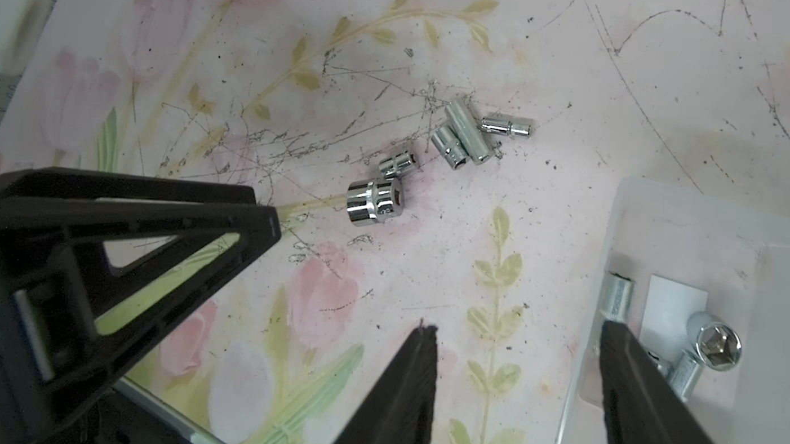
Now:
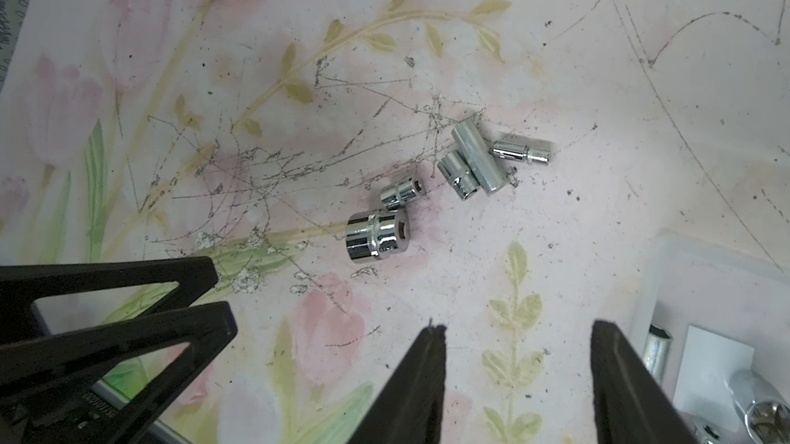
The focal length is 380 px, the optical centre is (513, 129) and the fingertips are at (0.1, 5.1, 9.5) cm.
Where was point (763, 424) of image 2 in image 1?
[715, 354]
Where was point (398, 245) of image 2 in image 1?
[394, 209]
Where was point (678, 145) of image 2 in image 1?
[640, 119]
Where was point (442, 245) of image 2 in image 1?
[433, 213]
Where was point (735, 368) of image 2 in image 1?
[691, 310]
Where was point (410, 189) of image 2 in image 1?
[406, 160]
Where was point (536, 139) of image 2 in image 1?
[519, 116]
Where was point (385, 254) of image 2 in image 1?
[382, 217]
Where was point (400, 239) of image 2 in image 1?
[396, 205]
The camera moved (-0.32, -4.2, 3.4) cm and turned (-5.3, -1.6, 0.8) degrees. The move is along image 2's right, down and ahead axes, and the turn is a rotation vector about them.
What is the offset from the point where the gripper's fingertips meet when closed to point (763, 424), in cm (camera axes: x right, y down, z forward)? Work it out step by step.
Match in image 1: (715, 354)
Lens distortion: small
Without the rotation = (715, 354) rotated by (5.3, 1.6, -0.8) degrees = (721, 309)
Parallax in y = 309 − 424 = -115 px
Pixels from centre = 309 − 129 = 180 px
Depth = (focal length × move down − pixels from centre × move ahead) / parallax = (380 × (-4.2) − 180 × 3.4) / (-115) = (-1596 − 612) / (-115) = -2208 / (-115) = 19.2 cm
Right of the camera ≈ 12.7 cm
Down from the camera ≈ 14.0 cm
Offset = (right, down, depth) − fingertips = (12.7, 14.0, 19.2) − (0.1, 5.1, 9.5) = (12.6, 8.9, 9.7) cm
Would closing now pinch that exact spot? no
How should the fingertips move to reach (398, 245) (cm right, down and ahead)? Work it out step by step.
Match in image 1: (394, 209)
Lens distortion: small
Without the rotation = (394, 209) rotated by (5.3, 1.6, -0.8) degrees = (408, 174)
Parallax in y = 174 − 245 = -71 px
Pixels from centre = 174 − 129 = 45 px
Depth = (focal length × move down − pixels from centre × move ahead) / parallax = (380 × (-4.2) − 45 × 3.4) / (-71) = (-1596 − 153) / (-71) = -1749 / (-71) = 24.6 cm
Right of the camera ≈ -7.5 cm
Down from the camera ≈ 7.0 cm
Offset = (right, down, depth) − fingertips = (-7.5, 7.0, 24.6) − (0.1, 5.1, 9.5) = (-7.6, 1.9, 15.1) cm
Would closing now pinch that exact spot? no
